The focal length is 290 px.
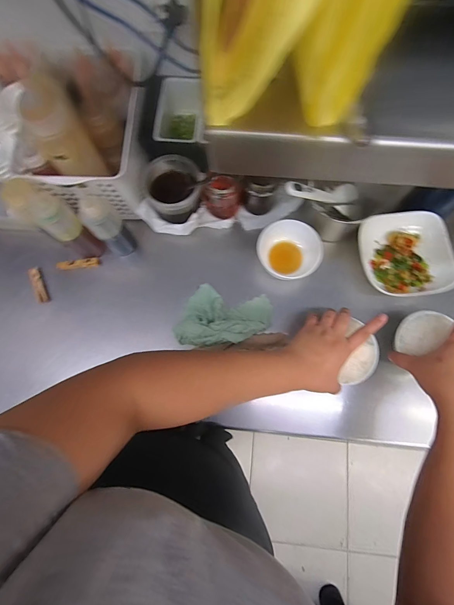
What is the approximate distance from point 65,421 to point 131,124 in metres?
0.431

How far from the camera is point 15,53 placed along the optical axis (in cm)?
48.8

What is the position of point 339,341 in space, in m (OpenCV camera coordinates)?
(0.154, 0.053, 0.399)

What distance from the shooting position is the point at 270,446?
126.0 centimetres

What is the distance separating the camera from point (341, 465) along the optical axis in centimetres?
124.5

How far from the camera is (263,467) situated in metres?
1.240

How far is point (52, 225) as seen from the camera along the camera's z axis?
1.415ft

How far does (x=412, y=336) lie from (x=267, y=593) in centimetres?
39.1

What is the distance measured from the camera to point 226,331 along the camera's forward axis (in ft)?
1.577

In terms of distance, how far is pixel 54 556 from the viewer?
0.150 metres

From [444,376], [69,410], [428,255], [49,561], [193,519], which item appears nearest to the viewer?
[49,561]

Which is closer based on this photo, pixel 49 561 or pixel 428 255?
pixel 49 561

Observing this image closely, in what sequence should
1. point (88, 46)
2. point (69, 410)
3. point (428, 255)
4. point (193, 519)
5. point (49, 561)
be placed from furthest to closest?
point (428, 255)
point (88, 46)
point (69, 410)
point (193, 519)
point (49, 561)

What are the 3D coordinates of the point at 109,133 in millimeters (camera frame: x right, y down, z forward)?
(-174, -249, 429)

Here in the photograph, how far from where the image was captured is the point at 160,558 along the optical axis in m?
0.173

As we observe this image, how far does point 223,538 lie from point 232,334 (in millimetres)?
292

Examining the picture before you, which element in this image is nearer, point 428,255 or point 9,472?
point 9,472

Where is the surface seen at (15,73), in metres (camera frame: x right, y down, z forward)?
(-0.375, -0.406, 0.515)

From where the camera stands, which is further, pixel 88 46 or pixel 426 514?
pixel 88 46

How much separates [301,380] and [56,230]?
417mm

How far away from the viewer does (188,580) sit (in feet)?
0.571

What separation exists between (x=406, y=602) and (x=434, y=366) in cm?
25.4

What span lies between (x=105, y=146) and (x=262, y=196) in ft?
0.870
